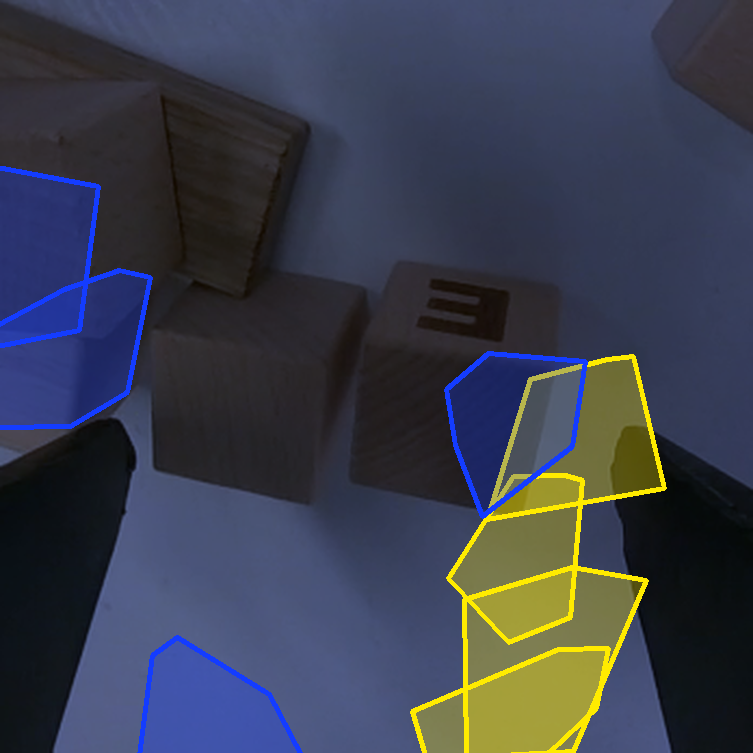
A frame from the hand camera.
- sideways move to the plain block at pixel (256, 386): left 18 mm
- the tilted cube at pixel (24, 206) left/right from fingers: left 44 mm
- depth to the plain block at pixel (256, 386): 139 mm
